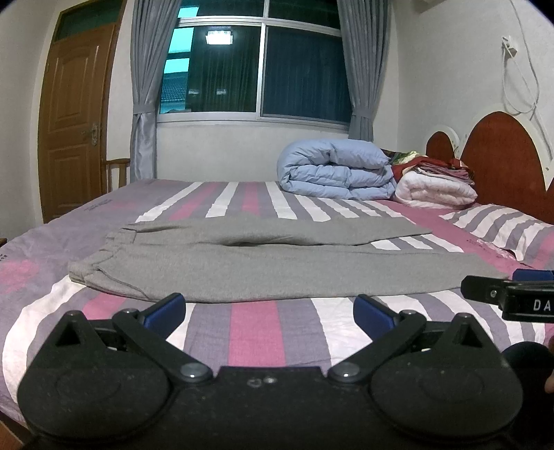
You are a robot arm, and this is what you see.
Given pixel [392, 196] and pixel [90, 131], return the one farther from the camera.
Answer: Pixel [90, 131].
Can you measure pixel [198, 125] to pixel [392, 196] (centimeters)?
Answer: Roughly 146 centimetres.
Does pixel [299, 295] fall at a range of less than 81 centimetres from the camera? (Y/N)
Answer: Y.
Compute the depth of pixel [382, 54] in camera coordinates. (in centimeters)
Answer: Roughly 168 centimetres.
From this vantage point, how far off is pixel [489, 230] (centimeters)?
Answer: Roughly 73 centimetres.
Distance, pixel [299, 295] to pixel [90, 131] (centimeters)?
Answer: Roughly 210 centimetres.
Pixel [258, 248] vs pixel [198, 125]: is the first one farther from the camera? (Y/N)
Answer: N.
